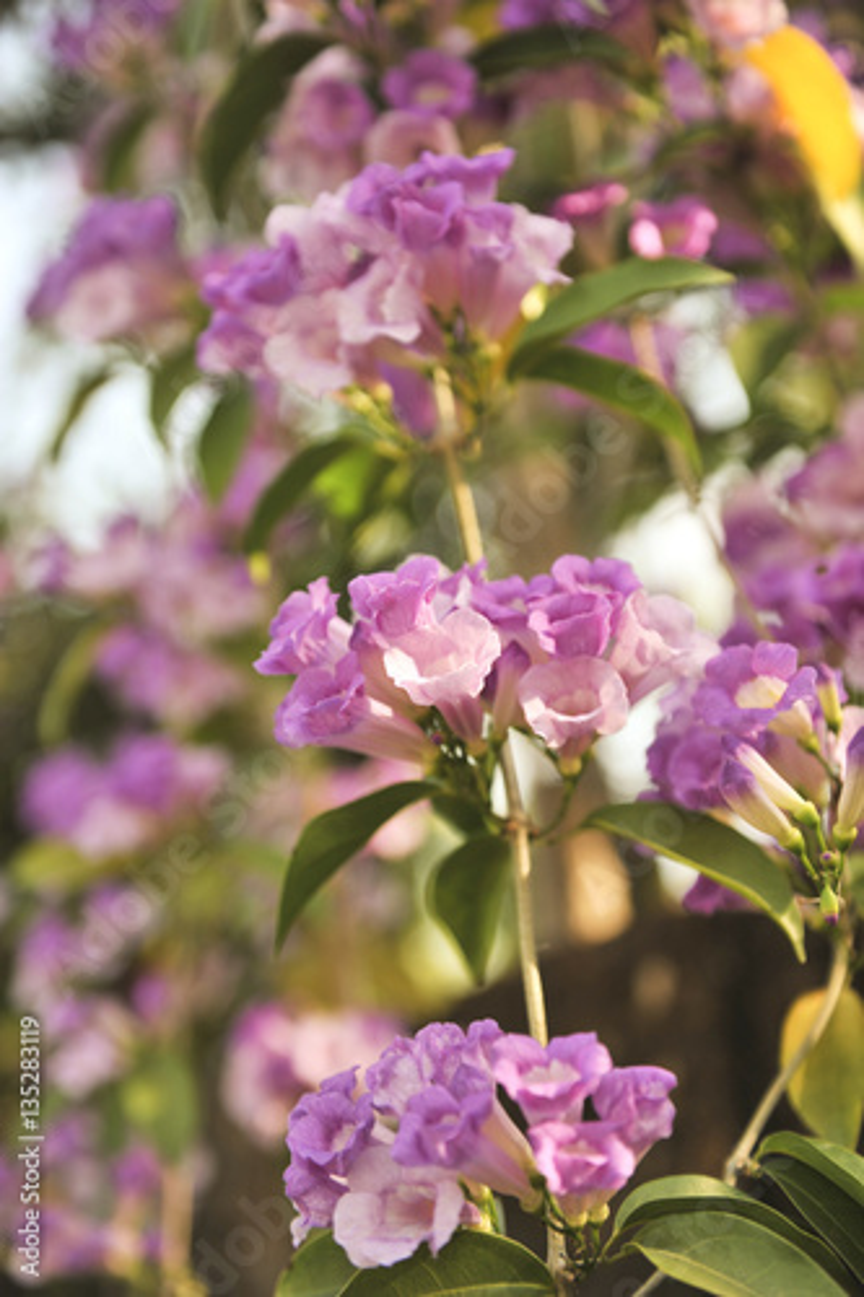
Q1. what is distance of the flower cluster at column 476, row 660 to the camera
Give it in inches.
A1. About 25.4 inches

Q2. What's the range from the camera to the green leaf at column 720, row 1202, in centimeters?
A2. About 61.9 centimeters

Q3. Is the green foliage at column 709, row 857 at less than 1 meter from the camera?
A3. Yes

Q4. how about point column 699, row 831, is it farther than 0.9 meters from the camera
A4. No

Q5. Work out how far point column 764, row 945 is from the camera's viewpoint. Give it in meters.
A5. About 0.954 meters

